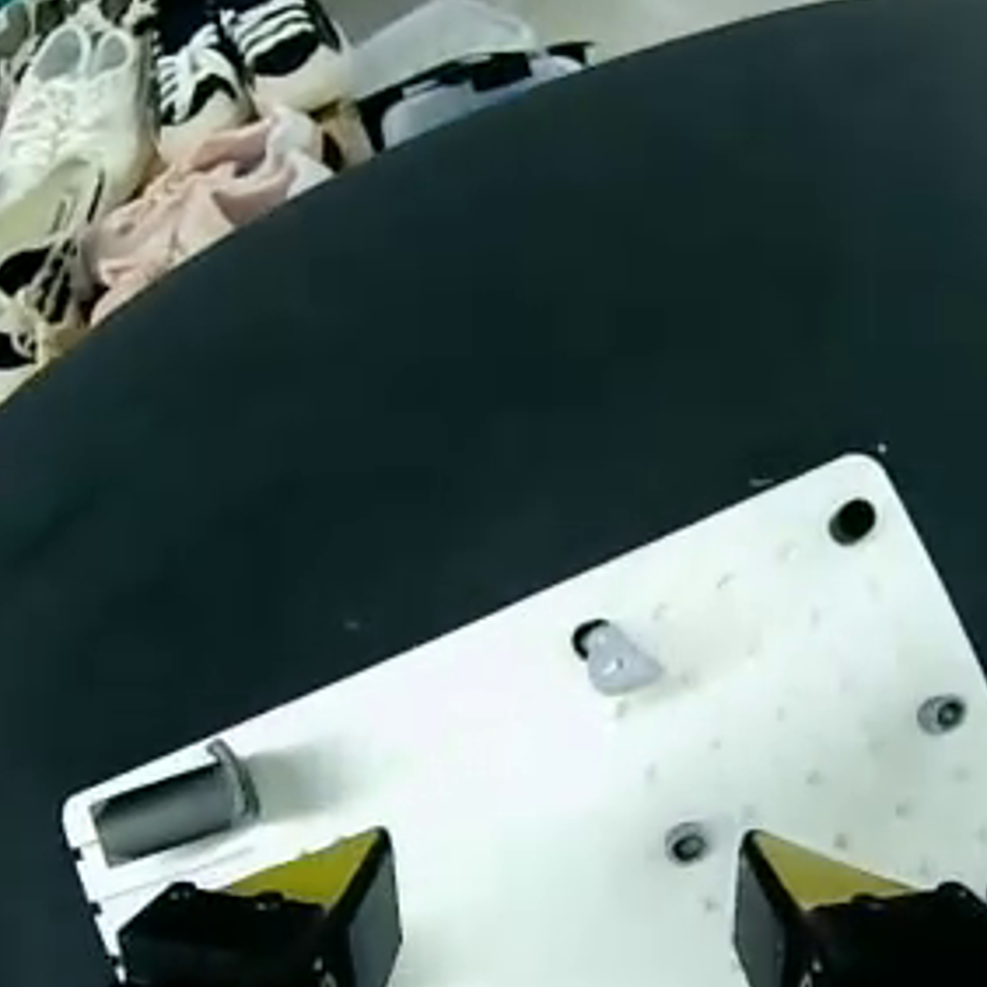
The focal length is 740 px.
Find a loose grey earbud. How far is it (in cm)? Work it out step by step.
Pixel: (621, 656)
Edges: (580, 627), (641, 689)
Size in the image = sqrt((641 - 580)^2 + (689 - 627)^2) = 87 px
Actual size: about 2.1 cm
Depth = focal length * actual size / size in the image = 740 * 2.1 / 87 = 17.9 cm
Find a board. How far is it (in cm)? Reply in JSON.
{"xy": [484, 908], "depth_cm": 19.2}
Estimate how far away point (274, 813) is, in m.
0.20
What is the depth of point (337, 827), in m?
0.20
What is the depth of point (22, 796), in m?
0.22
